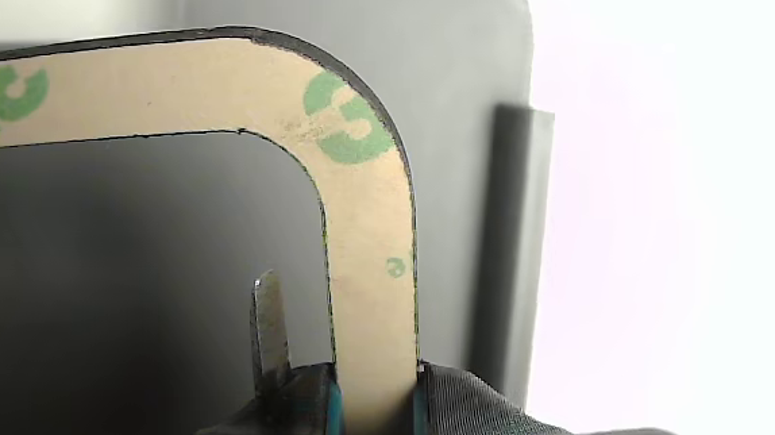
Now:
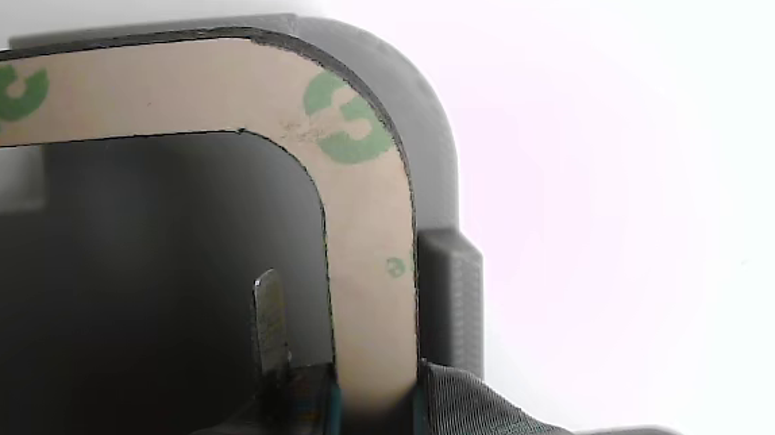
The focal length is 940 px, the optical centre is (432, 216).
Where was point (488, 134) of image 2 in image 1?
[544, 59]
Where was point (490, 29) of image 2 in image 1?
out of view
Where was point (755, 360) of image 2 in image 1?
[759, 298]
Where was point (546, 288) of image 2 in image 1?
[581, 202]
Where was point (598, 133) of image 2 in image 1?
[637, 71]
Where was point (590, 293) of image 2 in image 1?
[619, 213]
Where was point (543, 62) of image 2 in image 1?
[595, 5]
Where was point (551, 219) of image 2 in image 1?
[591, 141]
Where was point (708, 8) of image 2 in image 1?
out of view
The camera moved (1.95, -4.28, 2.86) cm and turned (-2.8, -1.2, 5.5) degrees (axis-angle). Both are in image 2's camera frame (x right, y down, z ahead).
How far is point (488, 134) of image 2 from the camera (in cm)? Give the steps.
In image 1: (544, 59)
Lens distortion: small
Without the rotation = (544, 59) rotated by (2.8, 1.2, -5.5) degrees = (547, 0)
Parallax in y = 0 - 134 = -134 px
Pixels from centre = 0 - 216 = -216 px
Depth = (focal length × move down - pixels from centre × move ahead) / parallax = (940 × (-4.28) - (-216) × 2.86) / (-134) = (-4023.2 - (-617.76)) / (-134) = -3405.44 / (-134) = 25.4 cm
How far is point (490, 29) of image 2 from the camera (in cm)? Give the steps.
In image 1: out of view, so can't triangulate
Estimated depth ≈ 24.1 cm
